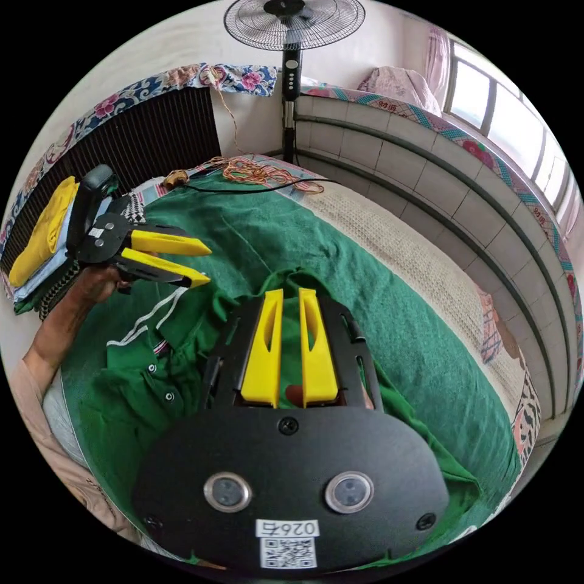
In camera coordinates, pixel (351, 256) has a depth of thirty-six centimetres.
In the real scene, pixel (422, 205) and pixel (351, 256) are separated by ninety-four centimetres, point to point.
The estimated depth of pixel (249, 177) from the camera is fifty-five centimetres.
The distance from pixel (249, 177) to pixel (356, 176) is eighty-five centimetres.
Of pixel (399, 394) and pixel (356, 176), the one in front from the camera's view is pixel (399, 394).
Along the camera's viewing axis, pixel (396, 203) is ninety-three centimetres out.
